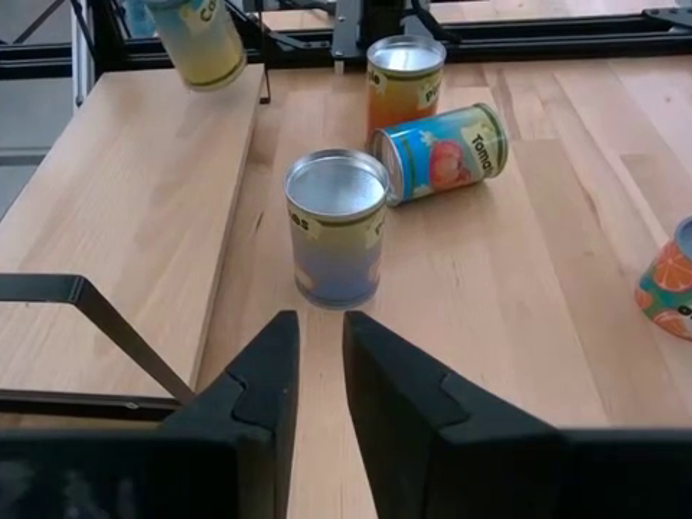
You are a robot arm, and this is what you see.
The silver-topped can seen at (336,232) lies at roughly 29.4 cm from the camera.
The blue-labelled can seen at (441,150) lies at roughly 38.0 cm from the camera.
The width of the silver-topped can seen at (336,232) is 5.9 cm.
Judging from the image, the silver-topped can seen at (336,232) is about 11.5 cm long.
